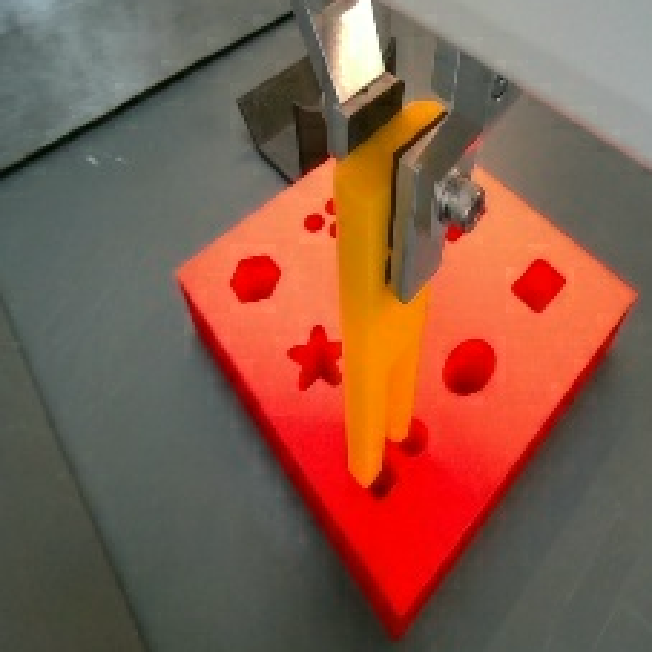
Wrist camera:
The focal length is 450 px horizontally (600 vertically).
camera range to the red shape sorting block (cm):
30
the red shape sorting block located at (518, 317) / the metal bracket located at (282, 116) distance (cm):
30
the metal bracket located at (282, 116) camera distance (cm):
47
